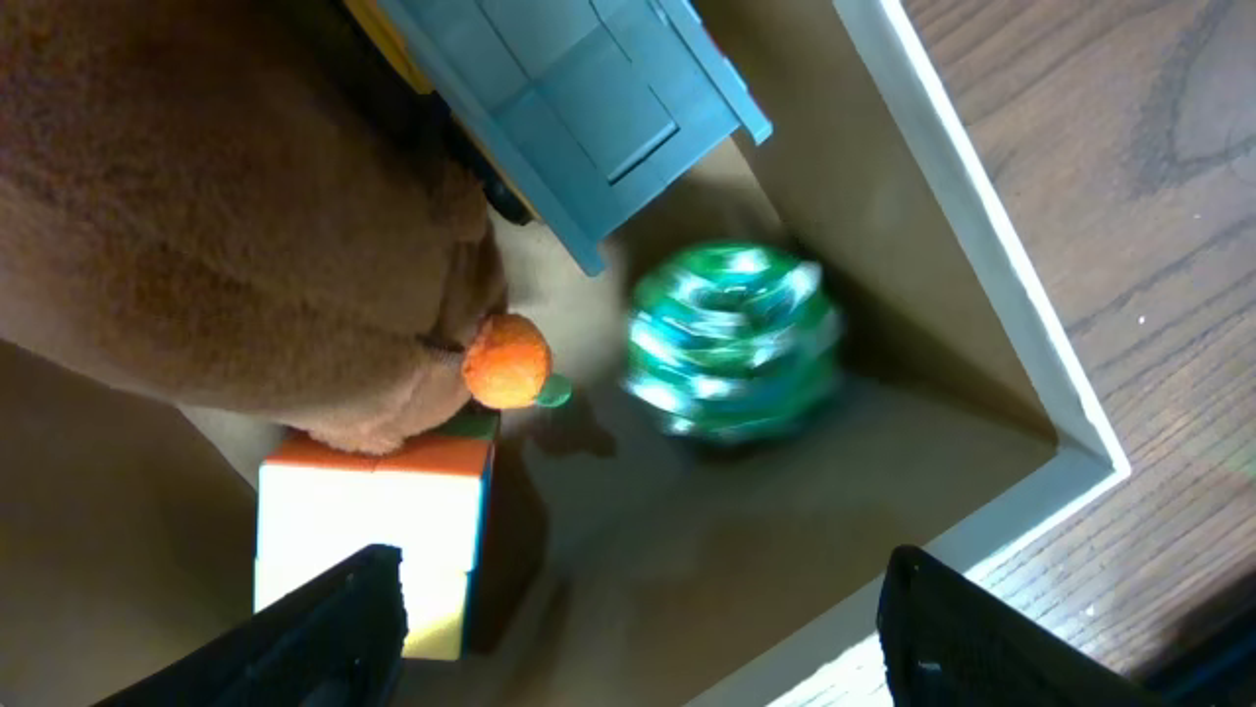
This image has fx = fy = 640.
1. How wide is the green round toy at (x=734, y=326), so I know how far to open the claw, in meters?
0.058
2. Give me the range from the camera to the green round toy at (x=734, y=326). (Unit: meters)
0.179
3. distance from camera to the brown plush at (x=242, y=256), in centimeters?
10.4
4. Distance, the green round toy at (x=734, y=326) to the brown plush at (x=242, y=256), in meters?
0.119
